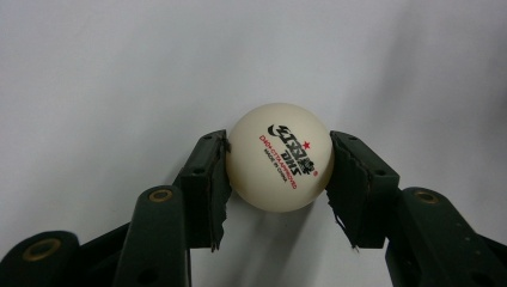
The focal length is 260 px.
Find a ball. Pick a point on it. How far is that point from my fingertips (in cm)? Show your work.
Where the fingertips would meet: at (275, 160), depth ≈ 11.4 cm
Ball: at (279, 160), depth ≈ 6.9 cm
Forward = object depth - fingertip depth = 6.9 - 11.4 = -4.5 cm
Right of the fingertips ≈ -0.3 cm
Down from the fingertips ≈ -0.3 cm
Total distance = √(forward² + right² + down²) = √((-4.5)² + (-0.3)² + (-0.3)²) = 4.5 cm
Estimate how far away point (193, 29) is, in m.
0.14
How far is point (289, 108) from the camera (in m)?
0.08
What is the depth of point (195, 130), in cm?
12.1
